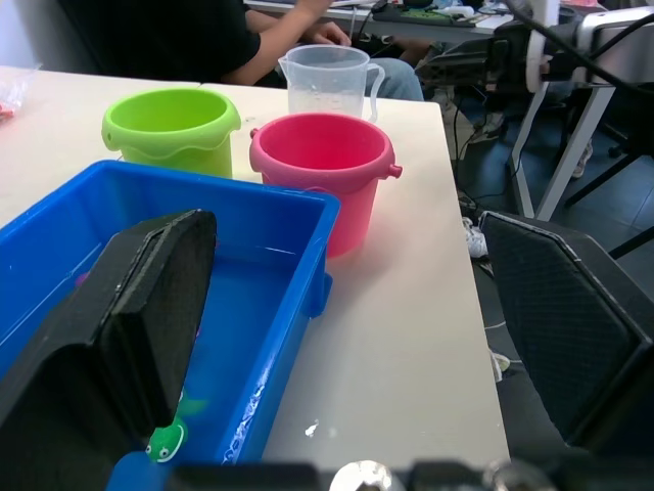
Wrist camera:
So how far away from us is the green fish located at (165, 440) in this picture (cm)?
19.6

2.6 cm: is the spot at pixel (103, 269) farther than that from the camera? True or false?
true

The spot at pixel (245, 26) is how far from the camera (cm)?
86.8

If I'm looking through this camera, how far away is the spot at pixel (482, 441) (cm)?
22.0

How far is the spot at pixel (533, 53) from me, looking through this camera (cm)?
31.2

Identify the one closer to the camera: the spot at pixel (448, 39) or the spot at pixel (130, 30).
spot at pixel (130, 30)

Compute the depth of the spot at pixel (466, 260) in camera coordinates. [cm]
34.7

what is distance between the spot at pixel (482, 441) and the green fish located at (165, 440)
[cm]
16.9

